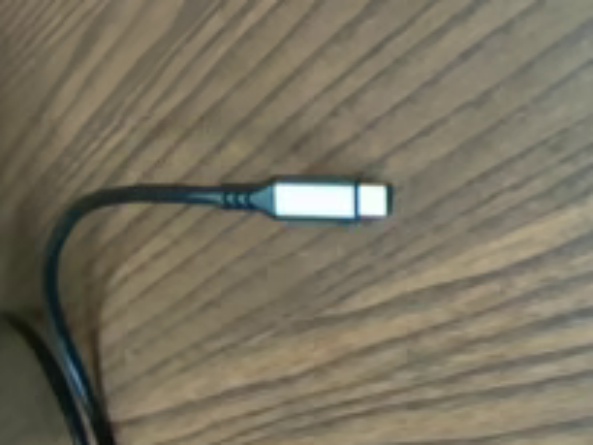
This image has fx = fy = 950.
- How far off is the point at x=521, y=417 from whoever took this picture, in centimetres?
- The point at x=521, y=417 sits about 20.5 cm away.
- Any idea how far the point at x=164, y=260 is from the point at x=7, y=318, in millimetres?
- I get 104 mm.
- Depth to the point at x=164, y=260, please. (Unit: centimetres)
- Roughly 29.9 cm from the viewpoint.
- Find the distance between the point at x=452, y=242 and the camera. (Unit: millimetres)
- 217 mm.
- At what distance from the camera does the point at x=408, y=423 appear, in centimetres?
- The point at x=408, y=423 sits about 23.0 cm away.
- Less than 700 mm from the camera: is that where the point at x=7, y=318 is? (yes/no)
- Yes.
